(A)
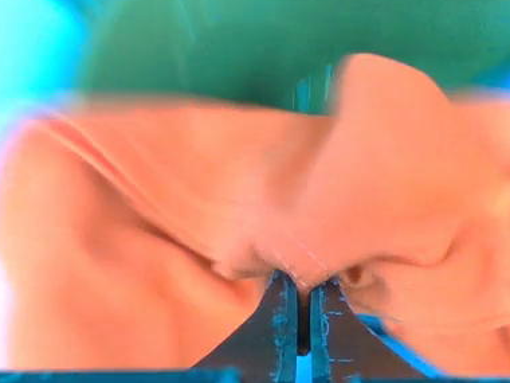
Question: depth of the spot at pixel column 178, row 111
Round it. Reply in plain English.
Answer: That's 18cm.

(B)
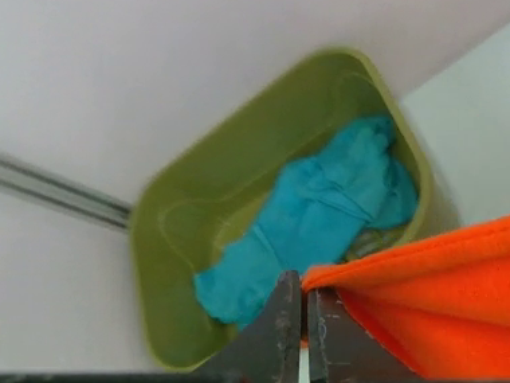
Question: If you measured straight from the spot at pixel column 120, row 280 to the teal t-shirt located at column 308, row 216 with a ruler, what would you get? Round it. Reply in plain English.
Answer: roughly 25cm

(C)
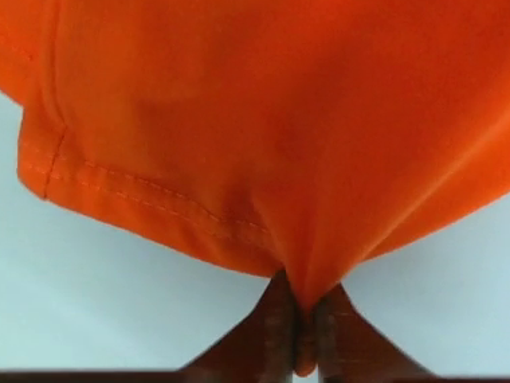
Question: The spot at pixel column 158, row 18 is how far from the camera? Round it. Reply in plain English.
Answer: Depth: 13cm.

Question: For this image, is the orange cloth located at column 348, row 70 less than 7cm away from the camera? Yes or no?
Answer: No.

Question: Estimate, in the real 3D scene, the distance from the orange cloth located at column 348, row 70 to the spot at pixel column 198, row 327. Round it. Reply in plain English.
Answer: 12cm or so.

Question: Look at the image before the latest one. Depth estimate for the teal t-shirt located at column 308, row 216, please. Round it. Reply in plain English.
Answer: The teal t-shirt located at column 308, row 216 sits about 66cm away.

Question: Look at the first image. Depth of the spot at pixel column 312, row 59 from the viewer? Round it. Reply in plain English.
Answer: It's roughly 25cm from the lens.

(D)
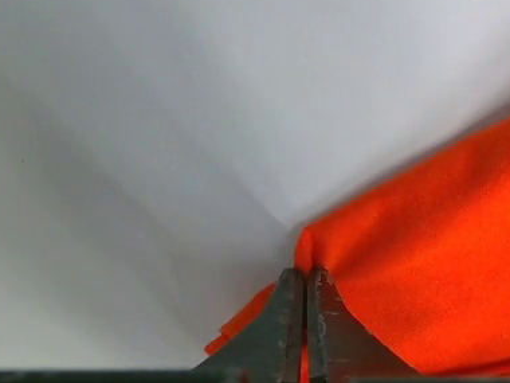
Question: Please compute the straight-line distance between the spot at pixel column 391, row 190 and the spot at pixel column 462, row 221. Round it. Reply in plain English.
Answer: About 2cm apart.

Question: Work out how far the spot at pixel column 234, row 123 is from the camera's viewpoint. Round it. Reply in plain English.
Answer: It's 13cm away.

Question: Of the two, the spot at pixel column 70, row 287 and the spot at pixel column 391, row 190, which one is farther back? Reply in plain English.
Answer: My answer is the spot at pixel column 70, row 287.

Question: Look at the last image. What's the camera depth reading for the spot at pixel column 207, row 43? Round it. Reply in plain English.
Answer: Depth: 13cm.

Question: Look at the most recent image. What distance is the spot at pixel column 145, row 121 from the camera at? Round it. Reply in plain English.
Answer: About 14cm.

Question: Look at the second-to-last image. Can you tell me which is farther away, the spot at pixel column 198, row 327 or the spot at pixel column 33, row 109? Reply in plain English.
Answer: The spot at pixel column 198, row 327 is the more distant one.

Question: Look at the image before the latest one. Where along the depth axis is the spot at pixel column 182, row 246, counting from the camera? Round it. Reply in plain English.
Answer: Estimated at 16cm.

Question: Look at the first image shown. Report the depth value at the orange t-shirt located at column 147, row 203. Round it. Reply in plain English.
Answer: Depth: 17cm.

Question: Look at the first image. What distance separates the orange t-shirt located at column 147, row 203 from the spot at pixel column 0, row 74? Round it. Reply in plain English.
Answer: Roughly 9cm in a straight line.

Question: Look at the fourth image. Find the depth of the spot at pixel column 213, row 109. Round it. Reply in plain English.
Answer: Estimated at 13cm.

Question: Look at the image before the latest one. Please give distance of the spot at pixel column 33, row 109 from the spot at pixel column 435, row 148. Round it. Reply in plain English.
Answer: 11cm or so.

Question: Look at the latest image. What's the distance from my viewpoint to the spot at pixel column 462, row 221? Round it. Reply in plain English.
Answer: It's roughly 12cm from the lens.

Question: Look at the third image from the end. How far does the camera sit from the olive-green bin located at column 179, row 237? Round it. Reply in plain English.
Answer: 72cm.

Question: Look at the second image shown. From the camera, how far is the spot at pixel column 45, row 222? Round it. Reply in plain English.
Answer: Roughly 62cm.

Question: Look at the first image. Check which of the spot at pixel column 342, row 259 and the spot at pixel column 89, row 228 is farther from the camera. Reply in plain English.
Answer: The spot at pixel column 89, row 228, I'd say.

